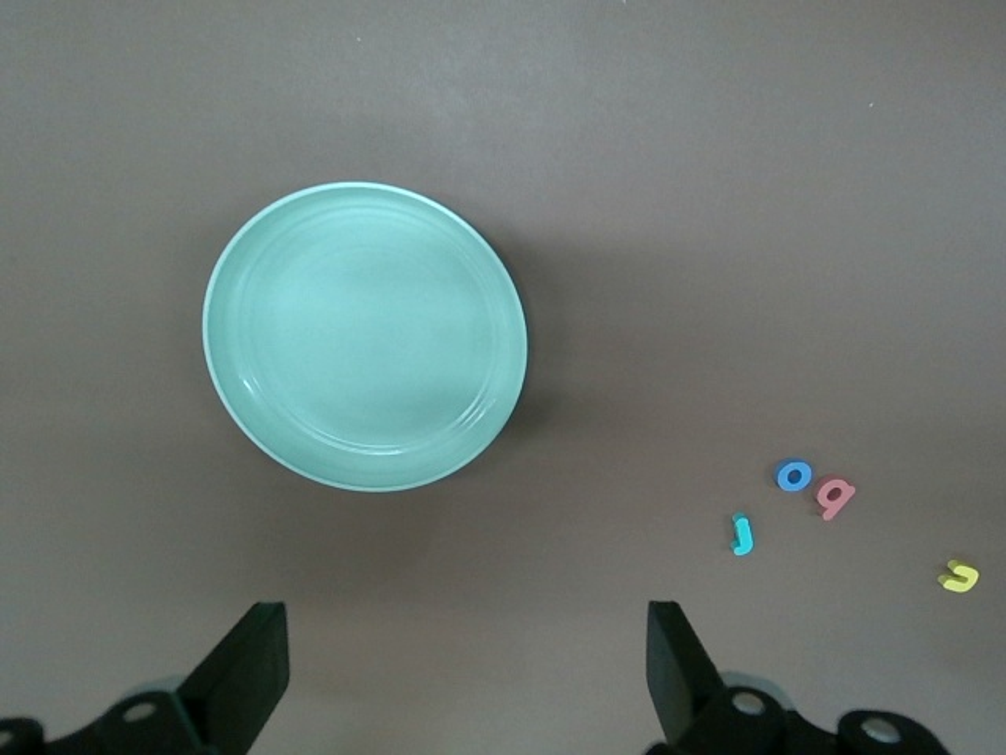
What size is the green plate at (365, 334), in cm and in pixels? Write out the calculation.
True span ≈ 19.8 cm
Edge pixels: (203, 336), (525, 336)
Apparent span = 525 - 203 = 322 px
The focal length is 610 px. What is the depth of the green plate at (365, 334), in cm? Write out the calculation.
Distance = focal length × true span / apparent span = 610 × 19.8 / 322 = 37.5 cm
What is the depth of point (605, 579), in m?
0.470
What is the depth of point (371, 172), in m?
0.367
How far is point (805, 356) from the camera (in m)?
0.415
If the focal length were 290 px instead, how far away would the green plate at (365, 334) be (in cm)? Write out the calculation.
Distance = focal length × true span / apparent span = 290 × 19.8 / 322 = 17.8 cm
